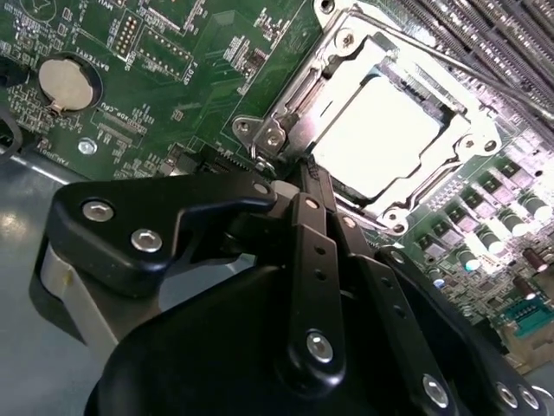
Question: how far is it pixel 394,189 to pixel 517,315
A: 0.09 metres
B: 0.13 metres
C: 0.19 metres
Answer: B

Question: Which of pixel 277,71 and pixel 394,189 is at the front, depth-wise?
A: pixel 277,71
B: pixel 394,189
Answer: A

Question: What distance separates pixel 463,240 from the camera?
A: 0.18 metres
B: 0.09 metres
Answer: A

Question: am i right that pixel 517,315 is further from camera than pixel 334,380
A: No
B: Yes
Answer: B

Question: is pixel 403,95 further away than 0.084 metres from cam
A: Yes
B: No
Answer: A

Question: Let me know the depth of pixel 271,173.
A: 0.04 metres
B: 0.16 metres
C: 0.08 metres
Answer: B

